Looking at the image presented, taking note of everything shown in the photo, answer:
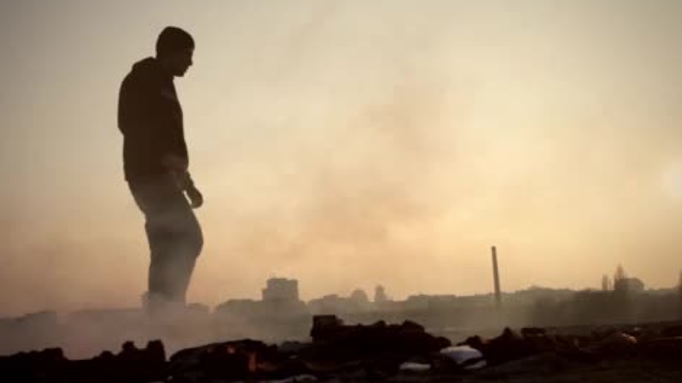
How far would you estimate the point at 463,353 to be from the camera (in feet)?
17.4

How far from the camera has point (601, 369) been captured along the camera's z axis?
4439 millimetres

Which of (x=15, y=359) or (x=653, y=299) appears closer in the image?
(x=15, y=359)

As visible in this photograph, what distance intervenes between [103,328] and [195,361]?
5803 mm

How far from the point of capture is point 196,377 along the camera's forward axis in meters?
5.06

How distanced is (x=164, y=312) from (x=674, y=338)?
299 inches

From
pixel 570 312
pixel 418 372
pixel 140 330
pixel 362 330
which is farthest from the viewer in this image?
pixel 570 312

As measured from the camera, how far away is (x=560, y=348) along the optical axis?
521 cm

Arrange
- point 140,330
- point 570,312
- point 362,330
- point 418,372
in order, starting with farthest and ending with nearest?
1. point 570,312
2. point 140,330
3. point 362,330
4. point 418,372

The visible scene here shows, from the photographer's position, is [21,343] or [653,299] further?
[653,299]

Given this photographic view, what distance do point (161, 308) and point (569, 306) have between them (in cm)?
4881

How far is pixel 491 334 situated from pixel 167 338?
12.4 metres

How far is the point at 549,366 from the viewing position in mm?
4727

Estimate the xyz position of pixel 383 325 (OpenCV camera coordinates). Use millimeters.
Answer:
(461, 1463, 6616)

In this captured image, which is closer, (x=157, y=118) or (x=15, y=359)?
(x=15, y=359)

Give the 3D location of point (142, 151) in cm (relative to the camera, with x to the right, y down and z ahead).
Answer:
(-346, -70, 1038)

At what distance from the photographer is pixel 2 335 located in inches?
480

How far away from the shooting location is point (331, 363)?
5803 mm

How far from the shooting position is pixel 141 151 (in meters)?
10.4

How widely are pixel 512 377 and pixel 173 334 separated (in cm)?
686

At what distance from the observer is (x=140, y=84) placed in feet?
34.2

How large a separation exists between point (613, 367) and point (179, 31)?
9.22 meters

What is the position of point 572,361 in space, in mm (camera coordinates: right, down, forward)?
(1861, 1375, 4971)
